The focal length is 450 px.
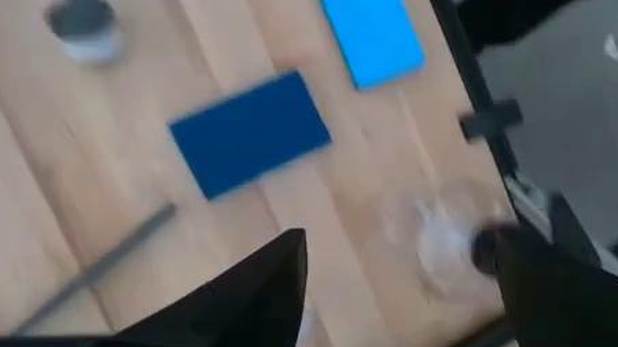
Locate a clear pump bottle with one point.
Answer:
(451,232)

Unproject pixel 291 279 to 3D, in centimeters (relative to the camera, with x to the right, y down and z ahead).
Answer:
(-0.3, 2.1, 9.1)

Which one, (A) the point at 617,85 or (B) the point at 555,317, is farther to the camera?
(A) the point at 617,85

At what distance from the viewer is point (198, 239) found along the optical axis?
0.345m

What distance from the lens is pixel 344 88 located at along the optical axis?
0.367 metres

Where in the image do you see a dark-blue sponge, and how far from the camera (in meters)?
[252, 130], 0.342 meters

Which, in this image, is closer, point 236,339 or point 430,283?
point 236,339

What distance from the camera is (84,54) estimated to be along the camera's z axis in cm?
31.6

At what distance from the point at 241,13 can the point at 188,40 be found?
0.046 m

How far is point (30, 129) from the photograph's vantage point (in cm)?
33.1

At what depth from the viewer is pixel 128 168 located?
34.0 cm

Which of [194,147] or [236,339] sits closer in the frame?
[236,339]

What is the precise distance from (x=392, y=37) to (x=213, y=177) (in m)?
0.180

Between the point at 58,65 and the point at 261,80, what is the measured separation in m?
0.141

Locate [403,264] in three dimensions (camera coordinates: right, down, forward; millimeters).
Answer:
(80, 76, 368)

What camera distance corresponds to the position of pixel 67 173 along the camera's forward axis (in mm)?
334

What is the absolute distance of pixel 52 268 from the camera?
0.330m

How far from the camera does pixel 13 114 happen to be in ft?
1.084

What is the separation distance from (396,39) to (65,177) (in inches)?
10.56

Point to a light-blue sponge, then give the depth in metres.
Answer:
(368, 17), 0.358 metres
